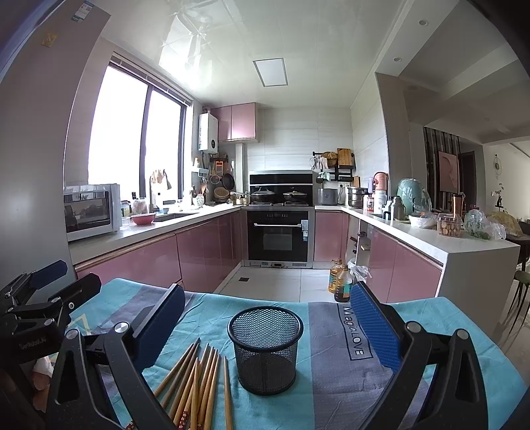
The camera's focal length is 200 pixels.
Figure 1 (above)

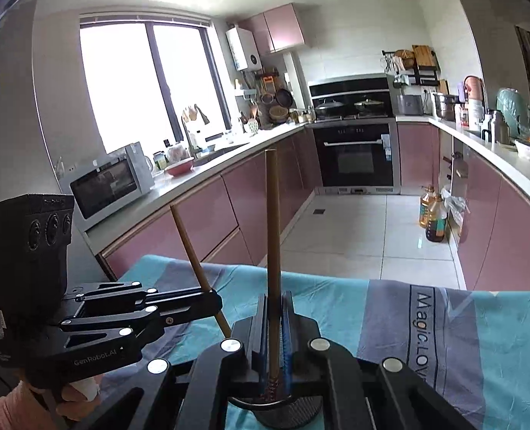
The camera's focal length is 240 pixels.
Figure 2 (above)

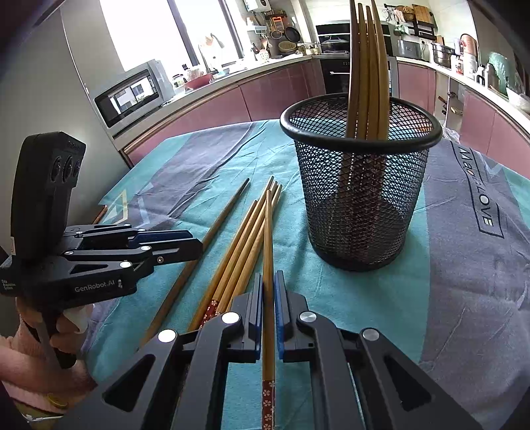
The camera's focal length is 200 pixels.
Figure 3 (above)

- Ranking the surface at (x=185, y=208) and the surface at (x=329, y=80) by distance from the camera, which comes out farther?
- the surface at (x=329, y=80)
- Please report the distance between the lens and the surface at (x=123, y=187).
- roughly 0.36 m
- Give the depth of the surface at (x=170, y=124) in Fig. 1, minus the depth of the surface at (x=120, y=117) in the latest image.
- 1.36 m
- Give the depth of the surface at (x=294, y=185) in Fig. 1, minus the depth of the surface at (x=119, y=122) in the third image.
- 2.05 m
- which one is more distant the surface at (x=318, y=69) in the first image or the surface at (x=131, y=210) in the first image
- the surface at (x=318, y=69) in the first image
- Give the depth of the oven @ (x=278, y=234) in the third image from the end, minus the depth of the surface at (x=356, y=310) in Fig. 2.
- 2.17 m
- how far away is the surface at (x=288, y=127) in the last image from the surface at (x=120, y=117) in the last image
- roughly 0.91 m
